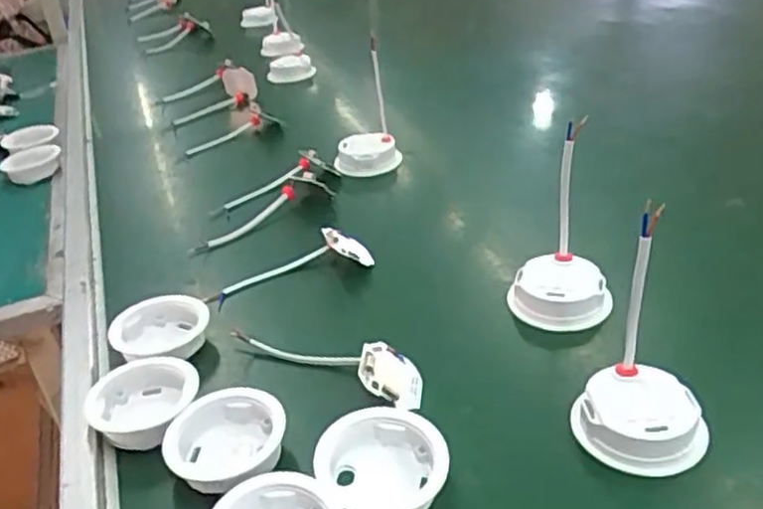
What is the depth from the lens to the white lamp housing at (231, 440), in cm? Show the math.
Edges: (161, 440), (282, 440)
Physical span parallel to the image plane ≈ 7.2 cm
Span in pixels = 282 − 161 = 121 px
Focal length ≈ 730 px
Distance = focal length × physical span ÷ span in pixels = 730 × 7.2 ÷ 121 = 43.4 cm
